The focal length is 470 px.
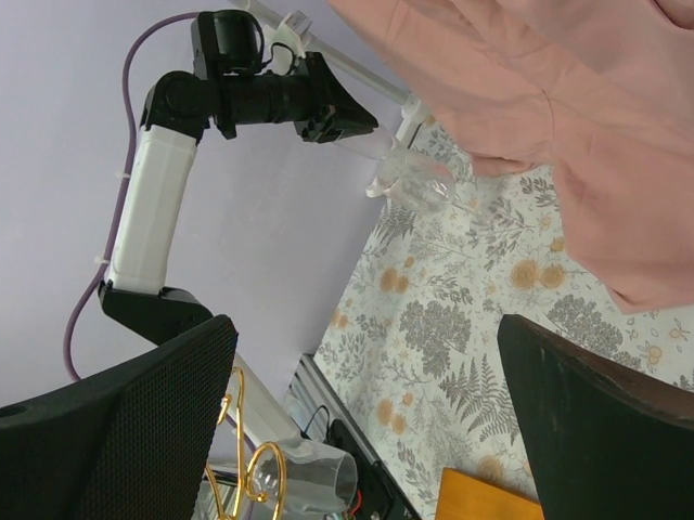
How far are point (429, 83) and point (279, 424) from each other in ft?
1.54

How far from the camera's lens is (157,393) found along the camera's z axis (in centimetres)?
9.9

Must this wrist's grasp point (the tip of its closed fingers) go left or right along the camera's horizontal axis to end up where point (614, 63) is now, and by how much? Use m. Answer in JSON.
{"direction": "right", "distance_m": 0.164}

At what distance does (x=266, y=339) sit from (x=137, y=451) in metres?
0.87

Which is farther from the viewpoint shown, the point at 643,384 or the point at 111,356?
the point at 111,356

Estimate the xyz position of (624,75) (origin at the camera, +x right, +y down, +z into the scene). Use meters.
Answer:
(0.180, -0.120, 0.294)

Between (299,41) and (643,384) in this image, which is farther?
(299,41)

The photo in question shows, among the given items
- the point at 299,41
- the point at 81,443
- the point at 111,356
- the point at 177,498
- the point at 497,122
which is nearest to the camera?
the point at 81,443

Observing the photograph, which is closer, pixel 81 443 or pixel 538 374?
pixel 81 443

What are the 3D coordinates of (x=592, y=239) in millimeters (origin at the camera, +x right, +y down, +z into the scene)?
(244, -20, 453)

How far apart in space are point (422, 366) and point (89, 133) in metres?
0.60

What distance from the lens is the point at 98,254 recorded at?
77.4cm

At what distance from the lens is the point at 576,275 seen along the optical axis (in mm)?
511

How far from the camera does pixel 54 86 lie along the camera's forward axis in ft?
2.23

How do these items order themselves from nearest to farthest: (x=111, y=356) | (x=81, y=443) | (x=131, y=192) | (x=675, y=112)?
(x=81, y=443), (x=675, y=112), (x=131, y=192), (x=111, y=356)

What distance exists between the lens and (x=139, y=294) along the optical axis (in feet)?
1.70

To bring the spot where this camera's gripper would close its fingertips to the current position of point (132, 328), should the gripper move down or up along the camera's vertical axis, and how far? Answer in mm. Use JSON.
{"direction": "down", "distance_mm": 56}

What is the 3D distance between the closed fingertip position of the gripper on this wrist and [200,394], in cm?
5.4

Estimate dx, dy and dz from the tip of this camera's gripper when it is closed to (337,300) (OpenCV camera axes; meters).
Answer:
(-0.024, 0.065, 0.827)

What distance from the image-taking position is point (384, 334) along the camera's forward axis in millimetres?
774

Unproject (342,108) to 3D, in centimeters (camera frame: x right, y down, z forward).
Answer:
(-0.6, -19.5, 60.8)

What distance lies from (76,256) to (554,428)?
0.81m

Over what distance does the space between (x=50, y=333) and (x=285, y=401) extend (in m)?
0.45

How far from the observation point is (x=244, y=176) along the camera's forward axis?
82.2 centimetres

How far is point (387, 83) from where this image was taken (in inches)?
32.97

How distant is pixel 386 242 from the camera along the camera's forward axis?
2.794 ft

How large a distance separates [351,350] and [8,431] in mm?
791
